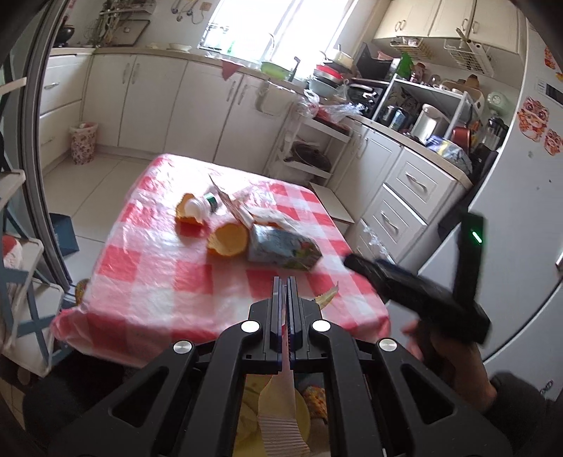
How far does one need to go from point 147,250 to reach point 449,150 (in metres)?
1.04

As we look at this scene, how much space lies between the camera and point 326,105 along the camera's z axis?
1.18m

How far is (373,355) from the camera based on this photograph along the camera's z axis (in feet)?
0.21

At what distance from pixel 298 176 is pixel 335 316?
3.796 feet

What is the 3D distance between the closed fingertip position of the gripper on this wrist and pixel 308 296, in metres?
0.22

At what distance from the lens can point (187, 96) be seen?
106.6cm

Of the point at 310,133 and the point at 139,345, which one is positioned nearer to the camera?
the point at 139,345

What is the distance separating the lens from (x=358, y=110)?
1.19 m

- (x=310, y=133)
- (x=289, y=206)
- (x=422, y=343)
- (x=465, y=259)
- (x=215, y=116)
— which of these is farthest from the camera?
(x=310, y=133)

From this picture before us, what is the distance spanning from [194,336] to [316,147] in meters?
1.43

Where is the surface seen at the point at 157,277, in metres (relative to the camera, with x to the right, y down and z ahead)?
(-0.161, 0.065, 0.248)

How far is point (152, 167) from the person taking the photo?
44.3 centimetres

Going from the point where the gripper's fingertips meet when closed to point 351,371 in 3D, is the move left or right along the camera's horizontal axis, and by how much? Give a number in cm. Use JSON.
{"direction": "right", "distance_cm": 2.2}

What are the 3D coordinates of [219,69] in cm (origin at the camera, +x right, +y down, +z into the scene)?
(-36.5, -95.6, 100.7)

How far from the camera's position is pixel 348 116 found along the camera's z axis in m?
1.28

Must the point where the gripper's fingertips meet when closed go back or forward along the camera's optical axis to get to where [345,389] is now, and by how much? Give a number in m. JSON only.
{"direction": "back", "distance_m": 0.085}

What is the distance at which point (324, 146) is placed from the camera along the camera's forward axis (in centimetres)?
144.5

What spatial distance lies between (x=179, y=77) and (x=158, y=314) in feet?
4.45

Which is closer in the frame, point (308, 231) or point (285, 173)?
point (308, 231)

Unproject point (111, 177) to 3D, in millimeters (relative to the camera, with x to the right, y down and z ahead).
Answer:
(-1006, -304, 973)

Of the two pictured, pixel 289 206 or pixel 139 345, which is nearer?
pixel 139 345

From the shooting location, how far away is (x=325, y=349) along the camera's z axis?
2.70 inches

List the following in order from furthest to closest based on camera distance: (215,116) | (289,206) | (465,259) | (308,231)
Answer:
1. (215,116)
2. (289,206)
3. (308,231)
4. (465,259)

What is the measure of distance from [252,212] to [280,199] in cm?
21.4

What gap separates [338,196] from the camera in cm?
129.5

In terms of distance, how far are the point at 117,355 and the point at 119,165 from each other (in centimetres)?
138.1

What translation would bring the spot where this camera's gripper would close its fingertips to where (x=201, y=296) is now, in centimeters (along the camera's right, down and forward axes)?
(-10.1, 5.4, 12.7)
